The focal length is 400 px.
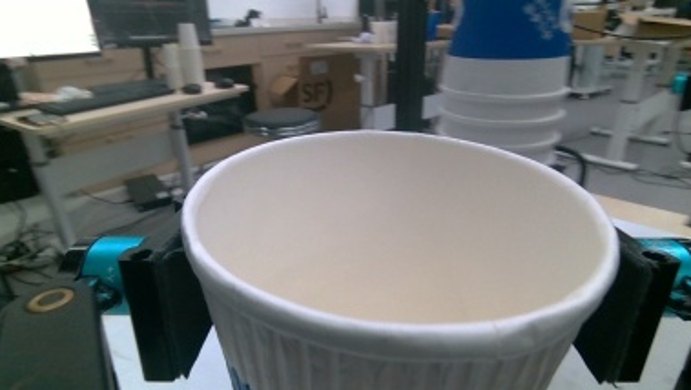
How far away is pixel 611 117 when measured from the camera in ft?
11.41

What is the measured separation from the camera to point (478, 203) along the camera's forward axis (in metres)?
0.09

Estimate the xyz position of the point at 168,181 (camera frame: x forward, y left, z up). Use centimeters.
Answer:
(231.4, 104.2, 8.0)

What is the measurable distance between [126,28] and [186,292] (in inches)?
75.56

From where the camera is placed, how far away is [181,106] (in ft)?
4.70

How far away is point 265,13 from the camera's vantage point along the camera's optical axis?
308.8 centimetres

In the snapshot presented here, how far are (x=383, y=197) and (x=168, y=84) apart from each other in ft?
5.62

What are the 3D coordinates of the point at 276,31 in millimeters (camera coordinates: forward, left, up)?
(2806, 492, 1153)

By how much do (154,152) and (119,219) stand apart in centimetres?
41.2

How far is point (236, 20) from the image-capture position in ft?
9.50

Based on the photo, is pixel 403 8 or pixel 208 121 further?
pixel 208 121

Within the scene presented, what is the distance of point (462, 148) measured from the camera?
0.09 m

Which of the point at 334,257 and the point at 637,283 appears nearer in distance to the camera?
the point at 637,283

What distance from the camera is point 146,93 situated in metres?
1.46

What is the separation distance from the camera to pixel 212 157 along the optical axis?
2.76m

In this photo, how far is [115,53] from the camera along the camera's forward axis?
2168 mm

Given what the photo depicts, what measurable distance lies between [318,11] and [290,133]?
92.99 inches

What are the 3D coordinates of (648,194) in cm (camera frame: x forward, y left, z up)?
(211.8, -161.7, 0.4)

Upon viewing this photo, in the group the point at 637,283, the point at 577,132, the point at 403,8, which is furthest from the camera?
the point at 577,132

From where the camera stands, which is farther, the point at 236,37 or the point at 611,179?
the point at 236,37

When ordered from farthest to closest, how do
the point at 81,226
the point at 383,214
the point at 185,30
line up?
the point at 81,226
the point at 185,30
the point at 383,214

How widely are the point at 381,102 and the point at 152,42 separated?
1.35 metres

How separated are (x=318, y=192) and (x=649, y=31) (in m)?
2.58
